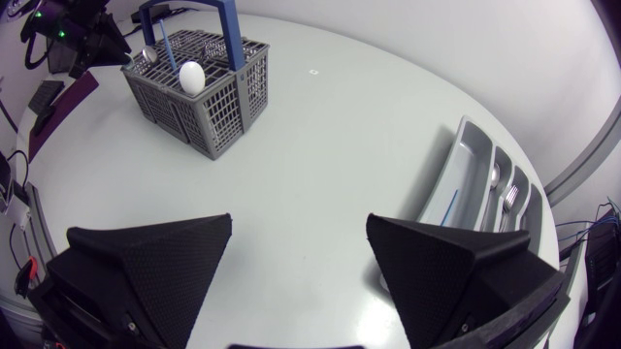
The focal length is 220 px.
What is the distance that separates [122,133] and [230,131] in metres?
0.246

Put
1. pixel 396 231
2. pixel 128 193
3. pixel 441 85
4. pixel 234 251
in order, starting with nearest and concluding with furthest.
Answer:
1. pixel 396 231
2. pixel 234 251
3. pixel 128 193
4. pixel 441 85

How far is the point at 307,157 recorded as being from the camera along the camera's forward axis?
323 millimetres

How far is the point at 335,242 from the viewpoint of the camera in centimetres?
25.4

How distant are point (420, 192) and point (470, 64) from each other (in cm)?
48.5

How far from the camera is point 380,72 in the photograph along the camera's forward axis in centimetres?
48.7

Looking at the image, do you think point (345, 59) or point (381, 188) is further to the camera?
point (345, 59)

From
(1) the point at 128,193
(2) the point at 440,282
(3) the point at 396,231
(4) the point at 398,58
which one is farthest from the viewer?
(4) the point at 398,58

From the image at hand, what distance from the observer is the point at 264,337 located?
18.3cm

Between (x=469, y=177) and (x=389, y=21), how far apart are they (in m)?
0.476

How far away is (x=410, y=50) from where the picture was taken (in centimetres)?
54.1

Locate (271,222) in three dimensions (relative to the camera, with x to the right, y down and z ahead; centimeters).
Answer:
(-3.7, 7.3, 26.3)

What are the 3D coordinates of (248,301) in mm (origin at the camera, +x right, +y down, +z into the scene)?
(-59, 154, 207)

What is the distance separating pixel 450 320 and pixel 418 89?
21.42 inches

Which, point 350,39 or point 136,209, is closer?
point 136,209

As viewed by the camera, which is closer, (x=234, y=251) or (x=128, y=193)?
(x=234, y=251)

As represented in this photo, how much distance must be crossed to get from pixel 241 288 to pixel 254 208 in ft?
0.333

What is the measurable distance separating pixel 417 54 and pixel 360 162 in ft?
1.532

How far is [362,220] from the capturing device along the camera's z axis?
0.895 feet

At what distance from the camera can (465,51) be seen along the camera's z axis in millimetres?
442

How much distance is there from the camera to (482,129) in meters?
0.326

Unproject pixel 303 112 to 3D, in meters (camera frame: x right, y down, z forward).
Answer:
(0.003, -0.087, 0.375)

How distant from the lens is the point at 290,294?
0.708ft
